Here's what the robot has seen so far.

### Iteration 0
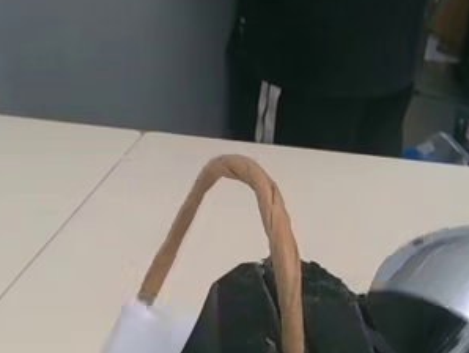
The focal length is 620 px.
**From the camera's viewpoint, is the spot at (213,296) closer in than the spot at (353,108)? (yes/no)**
Yes.

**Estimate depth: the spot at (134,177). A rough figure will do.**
60 centimetres.


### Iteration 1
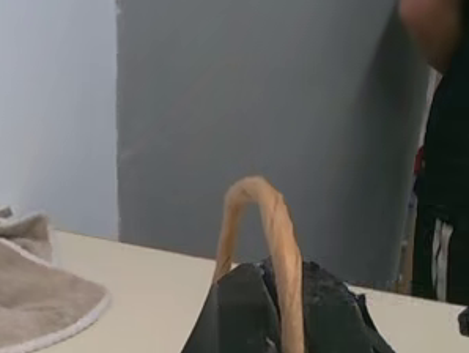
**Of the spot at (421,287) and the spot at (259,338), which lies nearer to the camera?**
The spot at (259,338).

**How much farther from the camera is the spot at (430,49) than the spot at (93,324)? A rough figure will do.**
28 centimetres.

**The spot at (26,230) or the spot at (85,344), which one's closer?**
The spot at (85,344).

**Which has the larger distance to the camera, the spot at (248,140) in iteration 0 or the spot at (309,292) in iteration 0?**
The spot at (248,140) in iteration 0.

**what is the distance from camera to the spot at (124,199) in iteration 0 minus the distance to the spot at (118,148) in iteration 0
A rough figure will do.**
-11 centimetres.

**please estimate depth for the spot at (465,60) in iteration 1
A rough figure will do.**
90 centimetres.

